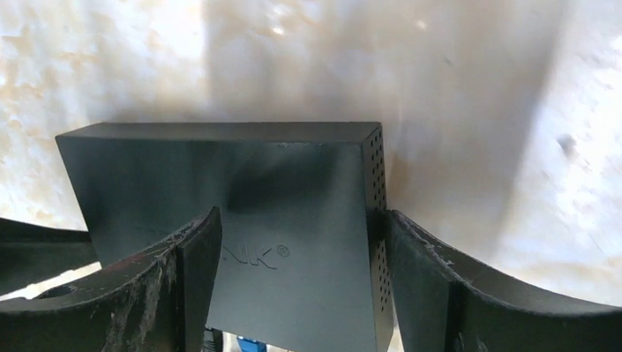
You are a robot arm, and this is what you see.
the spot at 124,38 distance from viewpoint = 6.8 inches
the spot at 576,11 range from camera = 4.0 inches
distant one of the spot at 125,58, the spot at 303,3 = the spot at 125,58
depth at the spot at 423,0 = 4.6 inches
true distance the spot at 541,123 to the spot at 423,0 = 2.1 inches
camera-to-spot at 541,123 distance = 4.6 inches
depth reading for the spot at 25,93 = 8.9 inches
